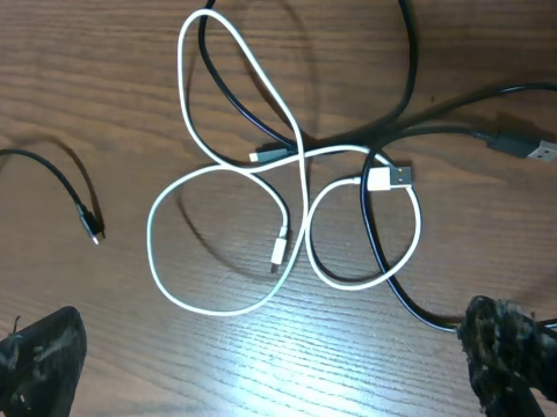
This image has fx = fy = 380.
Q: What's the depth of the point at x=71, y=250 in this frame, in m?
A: 0.304 m from the camera.
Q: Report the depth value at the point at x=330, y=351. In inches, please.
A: 9.8 in from the camera.
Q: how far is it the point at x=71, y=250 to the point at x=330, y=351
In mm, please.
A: 220 mm or so.
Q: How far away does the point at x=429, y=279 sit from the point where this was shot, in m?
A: Close to 0.233 m.
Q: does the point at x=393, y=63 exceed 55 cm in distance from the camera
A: no
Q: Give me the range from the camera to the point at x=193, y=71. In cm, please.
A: Depth: 27.2 cm.
